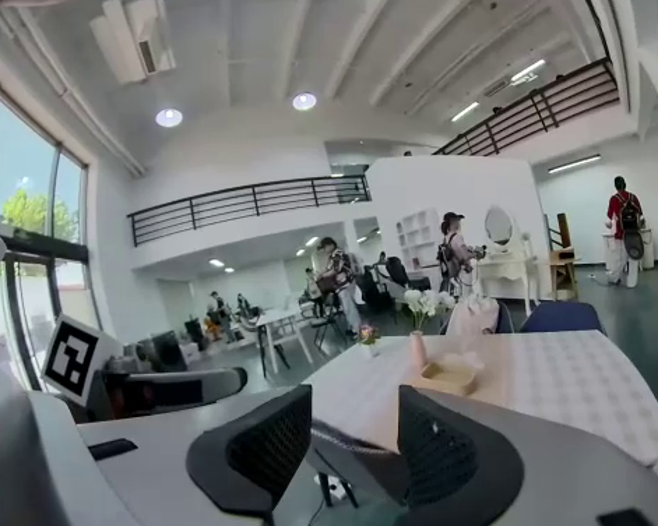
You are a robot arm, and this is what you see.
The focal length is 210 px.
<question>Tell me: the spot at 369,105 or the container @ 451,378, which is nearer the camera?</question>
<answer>The container @ 451,378</answer>
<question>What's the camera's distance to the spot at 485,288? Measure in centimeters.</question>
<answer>294.4cm</answer>
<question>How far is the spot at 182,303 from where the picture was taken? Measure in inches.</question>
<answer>222.9in</answer>
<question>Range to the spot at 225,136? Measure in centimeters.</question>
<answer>475.0cm</answer>
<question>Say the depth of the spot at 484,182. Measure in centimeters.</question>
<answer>277.1cm</answer>
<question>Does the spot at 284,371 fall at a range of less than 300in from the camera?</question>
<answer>Yep</answer>
